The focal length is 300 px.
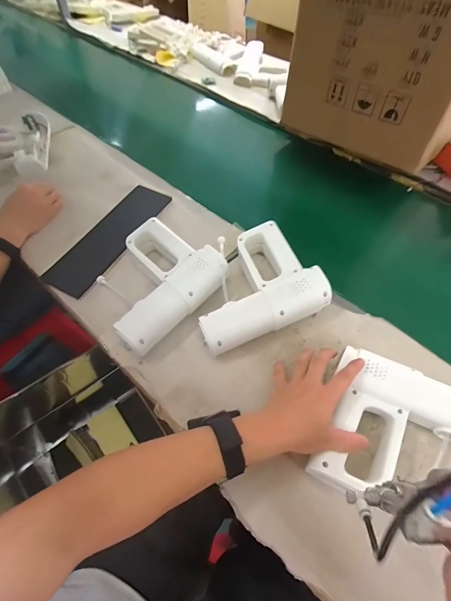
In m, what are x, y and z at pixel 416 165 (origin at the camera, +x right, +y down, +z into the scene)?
(0.418, -0.293, 0.669)

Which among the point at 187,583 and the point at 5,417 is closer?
the point at 187,583

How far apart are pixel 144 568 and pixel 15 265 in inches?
23.63

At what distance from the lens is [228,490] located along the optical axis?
0.382 meters

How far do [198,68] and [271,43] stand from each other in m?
0.911

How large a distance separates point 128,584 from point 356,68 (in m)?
1.011

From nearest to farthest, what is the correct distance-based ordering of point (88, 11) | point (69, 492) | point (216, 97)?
1. point (69, 492)
2. point (216, 97)
3. point (88, 11)

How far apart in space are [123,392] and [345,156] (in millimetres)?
1071

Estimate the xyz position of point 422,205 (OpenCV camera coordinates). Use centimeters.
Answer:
(51.9, -24.7, 80.2)

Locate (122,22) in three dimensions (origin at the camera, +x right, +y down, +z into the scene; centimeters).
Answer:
(-49.8, -134.0, 153.2)

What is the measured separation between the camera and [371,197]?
0.810 m

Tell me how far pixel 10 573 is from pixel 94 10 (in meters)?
2.356

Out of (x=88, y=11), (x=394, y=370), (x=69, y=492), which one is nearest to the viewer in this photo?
(x=69, y=492)

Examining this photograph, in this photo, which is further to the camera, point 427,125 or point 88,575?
point 427,125

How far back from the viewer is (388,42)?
0.591 metres

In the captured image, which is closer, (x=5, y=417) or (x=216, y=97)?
(x=5, y=417)

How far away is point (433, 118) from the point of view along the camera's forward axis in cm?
60.3

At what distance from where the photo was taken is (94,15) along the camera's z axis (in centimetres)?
171.0

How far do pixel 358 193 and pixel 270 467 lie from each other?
71.7 cm

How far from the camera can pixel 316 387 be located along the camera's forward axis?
1.242 ft

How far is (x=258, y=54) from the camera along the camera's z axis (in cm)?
113.0

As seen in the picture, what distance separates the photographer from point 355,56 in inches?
25.15

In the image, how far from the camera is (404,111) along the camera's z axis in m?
0.629
